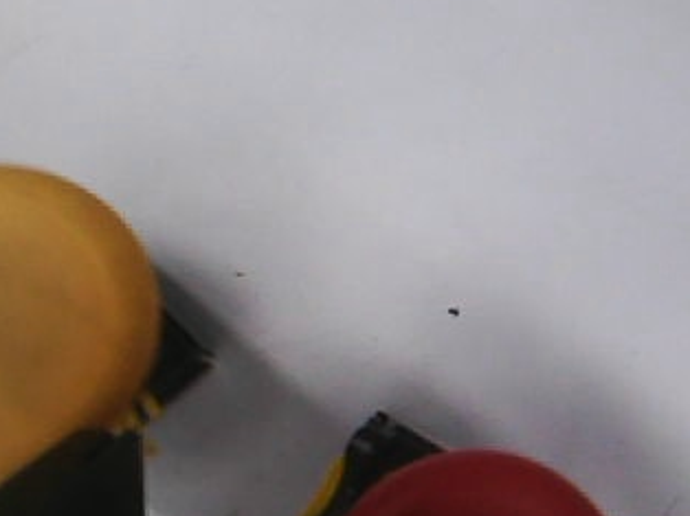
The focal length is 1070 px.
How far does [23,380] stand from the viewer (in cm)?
12.5

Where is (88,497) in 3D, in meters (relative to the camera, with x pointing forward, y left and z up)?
(0.103, 0.024, -0.022)

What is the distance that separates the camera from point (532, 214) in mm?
206

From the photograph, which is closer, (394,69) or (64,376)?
(64,376)

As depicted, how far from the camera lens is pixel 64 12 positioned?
0.207 m

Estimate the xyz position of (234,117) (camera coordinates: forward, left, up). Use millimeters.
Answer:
(206, 21, 26)

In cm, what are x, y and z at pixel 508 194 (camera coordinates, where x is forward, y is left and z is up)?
(20.6, -3.2, 1.2)

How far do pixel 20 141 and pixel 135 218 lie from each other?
0.081 ft

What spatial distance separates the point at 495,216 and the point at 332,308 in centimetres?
3.6

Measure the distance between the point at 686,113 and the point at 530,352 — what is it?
0.058 m

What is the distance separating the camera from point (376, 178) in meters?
0.205

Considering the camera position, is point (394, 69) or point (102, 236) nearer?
point (102, 236)

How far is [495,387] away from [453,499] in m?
0.078

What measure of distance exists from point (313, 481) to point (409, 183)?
2.30 inches

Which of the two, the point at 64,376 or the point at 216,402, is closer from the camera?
the point at 64,376

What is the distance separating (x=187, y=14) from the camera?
20.8 cm

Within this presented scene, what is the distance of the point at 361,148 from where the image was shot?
20.6 cm

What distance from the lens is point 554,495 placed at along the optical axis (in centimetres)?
12.6

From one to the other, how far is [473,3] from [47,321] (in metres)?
0.117

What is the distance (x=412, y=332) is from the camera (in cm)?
20.2

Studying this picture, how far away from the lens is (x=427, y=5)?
210mm
